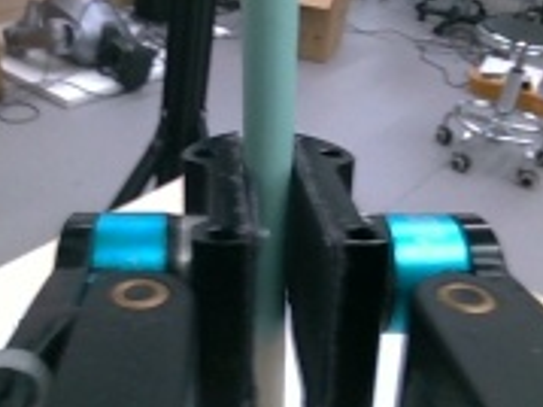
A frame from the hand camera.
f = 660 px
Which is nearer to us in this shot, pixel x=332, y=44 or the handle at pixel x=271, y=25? The handle at pixel x=271, y=25.
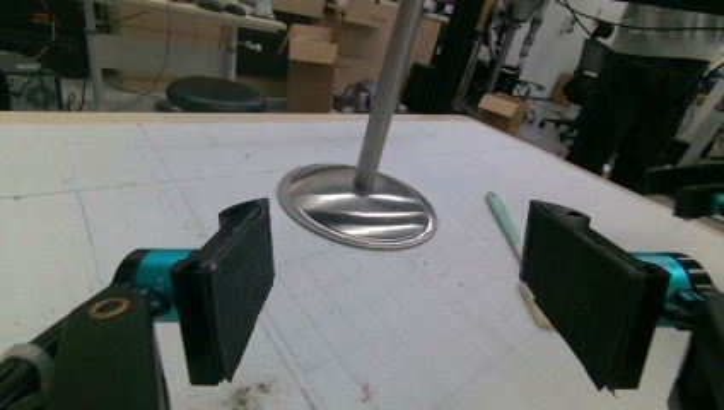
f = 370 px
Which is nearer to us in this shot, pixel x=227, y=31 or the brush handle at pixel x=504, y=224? The brush handle at pixel x=504, y=224.
